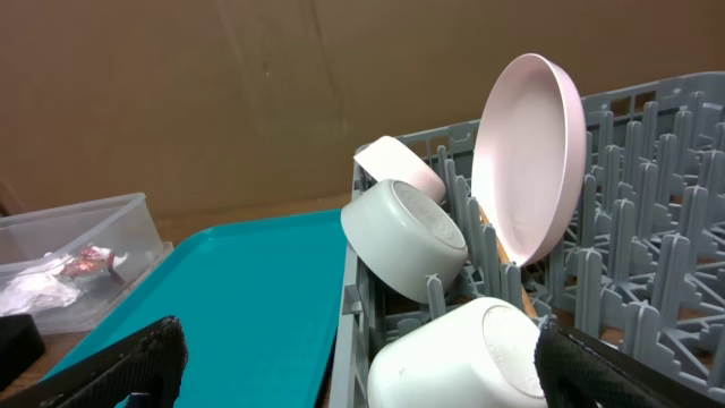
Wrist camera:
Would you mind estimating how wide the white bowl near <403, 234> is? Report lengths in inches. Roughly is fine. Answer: 4 inches, roughly.
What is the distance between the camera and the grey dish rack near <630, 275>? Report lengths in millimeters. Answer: I'd estimate 311 millimeters.
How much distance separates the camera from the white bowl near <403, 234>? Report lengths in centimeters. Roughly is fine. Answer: Depth: 27 centimeters.
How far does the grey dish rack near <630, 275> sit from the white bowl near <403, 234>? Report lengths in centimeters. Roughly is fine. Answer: Straight line: 21 centimeters.
